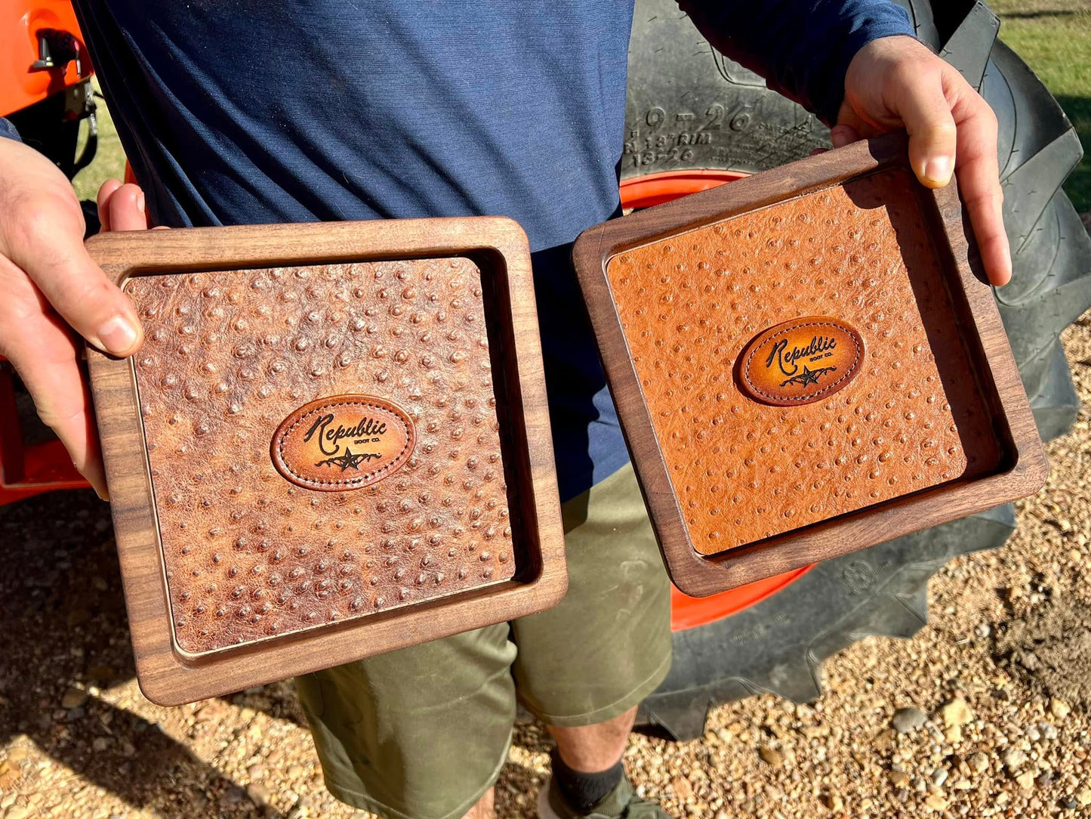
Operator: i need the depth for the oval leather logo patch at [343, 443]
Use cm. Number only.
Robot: 63.7
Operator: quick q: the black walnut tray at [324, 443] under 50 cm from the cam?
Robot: no
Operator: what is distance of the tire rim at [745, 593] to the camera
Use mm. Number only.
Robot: 1181
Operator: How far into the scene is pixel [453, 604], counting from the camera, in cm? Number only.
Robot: 66.3
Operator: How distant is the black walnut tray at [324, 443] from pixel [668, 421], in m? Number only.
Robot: 0.209
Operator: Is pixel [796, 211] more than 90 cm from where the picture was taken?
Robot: no
